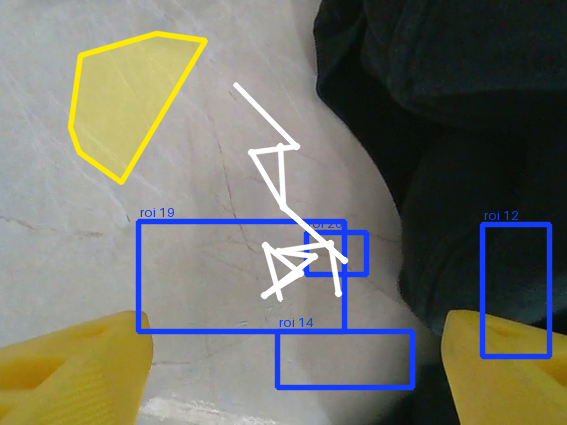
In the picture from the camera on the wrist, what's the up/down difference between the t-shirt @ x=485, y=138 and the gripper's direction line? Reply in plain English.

To bring the jaws onto the t-shirt @ x=485, y=138 vertically in the wrist view, the gripper should travel 3 centimetres up.

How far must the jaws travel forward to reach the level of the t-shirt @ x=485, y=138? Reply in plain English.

Depth-wise, along the approach, the t-shirt @ x=485, y=138 lies in front of the fingers by 5 centimetres.

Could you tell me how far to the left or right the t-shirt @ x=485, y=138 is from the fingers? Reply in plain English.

The sideways correction needed to align the end effector with the t-shirt @ x=485, y=138 is 6 centimetres right.

